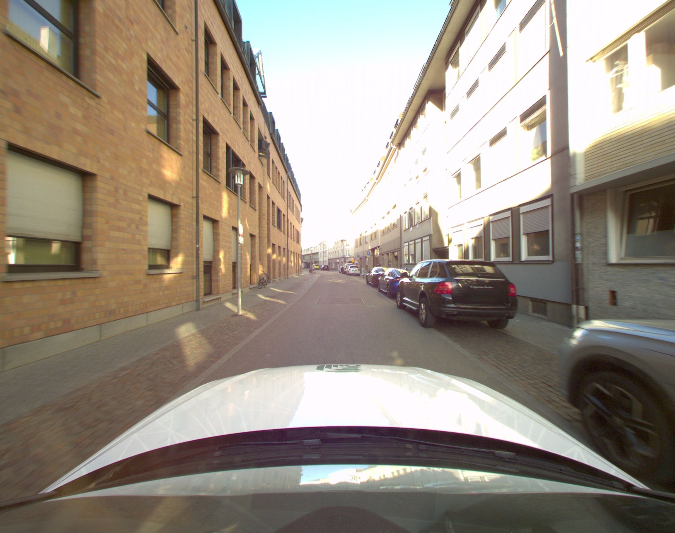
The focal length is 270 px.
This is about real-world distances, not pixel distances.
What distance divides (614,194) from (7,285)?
10.9 m

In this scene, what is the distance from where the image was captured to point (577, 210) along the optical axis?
20.1 feet

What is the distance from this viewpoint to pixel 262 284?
20.2m

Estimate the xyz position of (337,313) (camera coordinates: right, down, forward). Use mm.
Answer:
(-15, 1408, 8159)

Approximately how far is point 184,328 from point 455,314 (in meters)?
6.60

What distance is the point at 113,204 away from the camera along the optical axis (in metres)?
6.02

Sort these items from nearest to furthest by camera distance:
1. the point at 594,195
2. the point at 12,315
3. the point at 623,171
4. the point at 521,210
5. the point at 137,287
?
1. the point at 12,315
2. the point at 623,171
3. the point at 594,195
4. the point at 137,287
5. the point at 521,210

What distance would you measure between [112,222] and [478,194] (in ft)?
37.9

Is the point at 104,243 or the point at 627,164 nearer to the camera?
the point at 627,164

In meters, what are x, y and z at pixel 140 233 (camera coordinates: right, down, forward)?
(-5.05, -0.83, 6.87)

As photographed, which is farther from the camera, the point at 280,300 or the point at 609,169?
the point at 280,300

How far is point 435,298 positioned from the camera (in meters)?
6.11

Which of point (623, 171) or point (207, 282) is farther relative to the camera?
point (207, 282)

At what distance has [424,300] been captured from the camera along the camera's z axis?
656 cm

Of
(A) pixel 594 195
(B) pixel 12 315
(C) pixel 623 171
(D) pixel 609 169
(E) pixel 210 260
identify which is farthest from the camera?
(E) pixel 210 260

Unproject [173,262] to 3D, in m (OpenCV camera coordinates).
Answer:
(-5.29, -0.15, 8.66)

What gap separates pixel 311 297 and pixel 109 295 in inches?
306

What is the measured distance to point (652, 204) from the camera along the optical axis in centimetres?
526

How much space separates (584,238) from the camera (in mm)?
6082

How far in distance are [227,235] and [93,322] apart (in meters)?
7.47

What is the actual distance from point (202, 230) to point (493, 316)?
32.0ft

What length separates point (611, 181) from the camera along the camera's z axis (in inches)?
204

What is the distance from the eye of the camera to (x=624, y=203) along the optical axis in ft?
18.1
